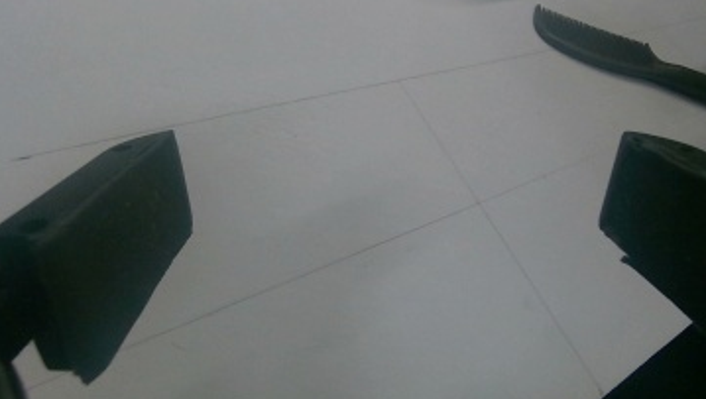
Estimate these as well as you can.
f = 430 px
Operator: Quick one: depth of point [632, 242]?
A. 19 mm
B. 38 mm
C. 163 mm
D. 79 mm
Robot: D
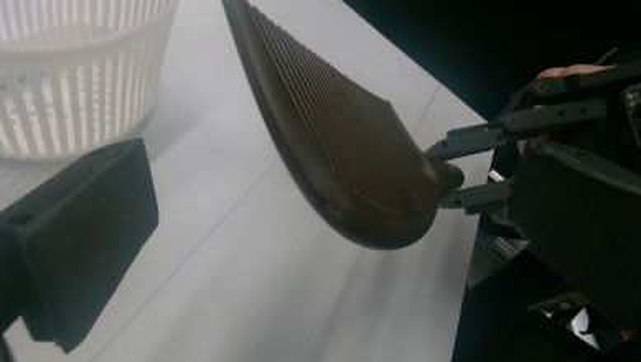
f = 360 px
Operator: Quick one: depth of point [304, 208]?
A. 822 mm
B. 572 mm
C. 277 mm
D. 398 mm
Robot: C
